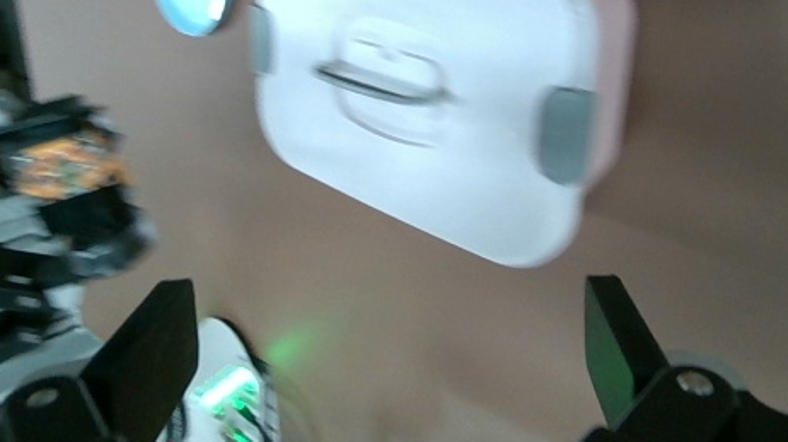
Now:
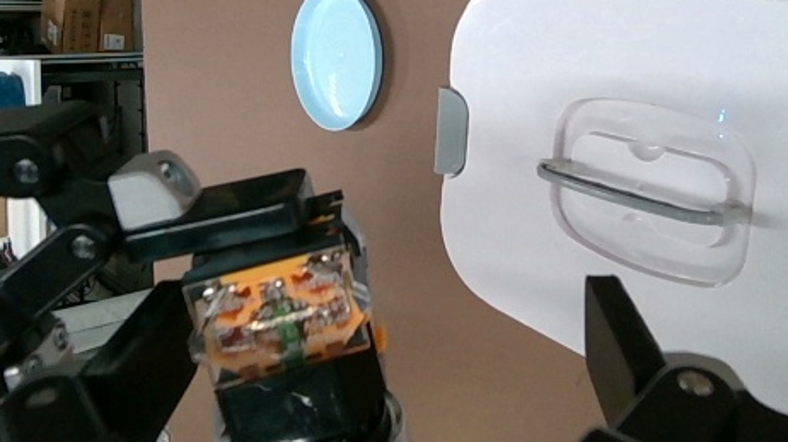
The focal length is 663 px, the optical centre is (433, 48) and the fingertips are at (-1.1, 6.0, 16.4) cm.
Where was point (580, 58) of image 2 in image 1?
out of view
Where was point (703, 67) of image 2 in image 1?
out of view
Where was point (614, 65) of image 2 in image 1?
out of view
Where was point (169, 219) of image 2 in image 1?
[5, 125]
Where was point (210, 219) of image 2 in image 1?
[21, 123]
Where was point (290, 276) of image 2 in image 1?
[71, 150]
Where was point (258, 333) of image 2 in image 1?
[57, 179]
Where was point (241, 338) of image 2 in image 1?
[48, 181]
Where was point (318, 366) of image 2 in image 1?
[88, 193]
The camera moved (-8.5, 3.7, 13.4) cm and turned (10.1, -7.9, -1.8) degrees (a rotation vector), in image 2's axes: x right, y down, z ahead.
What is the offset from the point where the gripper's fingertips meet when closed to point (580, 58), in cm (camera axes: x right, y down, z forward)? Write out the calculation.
Match in image 1: out of view, so can't triangulate
Estimated depth ≈ 40.2 cm
Right of the camera = (x - centre x) × depth / focal length = (580 - 433) × 40.2 / 663 = 8.9 cm
Down from the camera = (y - centre y) × depth / focal length = (58 - 48) × 40.2 / 663 = 0.6 cm
From the fingertips = (right, down, depth) - fingertips = (8.9, 0.6, 40.2) - (-1.1, 6.0, 16.4) = (10.0, -5.4, 23.8) cm
Between the fingers? no
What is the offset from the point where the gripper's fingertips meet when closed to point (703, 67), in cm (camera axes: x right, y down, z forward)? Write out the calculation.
Match in image 1: out of view, so can't triangulate
Estimated depth ≈ 34.9 cm
Right of the camera = (x - centre x) × depth / focal length = (703 - 433) × 34.9 / 663 = 14.2 cm
Down from the camera = (y - centre y) × depth / focal length = (67 - 48) × 34.9 / 663 = 1.0 cm
From the fingertips = (right, down, depth) - fingertips = (14.2, 1.0, 34.9) - (-1.1, 6.0, 16.4) = (15.3, -5.0, 18.5) cm
Between the fingers? no
